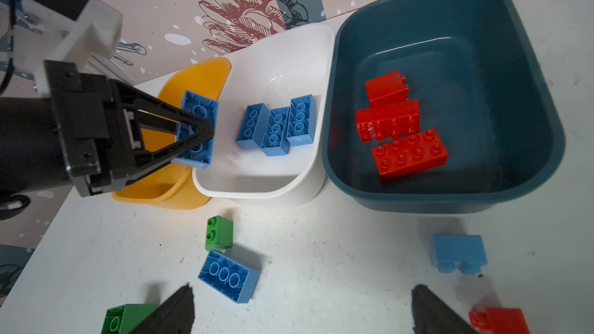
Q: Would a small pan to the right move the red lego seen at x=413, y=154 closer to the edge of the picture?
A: no
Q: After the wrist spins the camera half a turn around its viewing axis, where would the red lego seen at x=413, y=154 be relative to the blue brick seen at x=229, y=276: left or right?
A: left
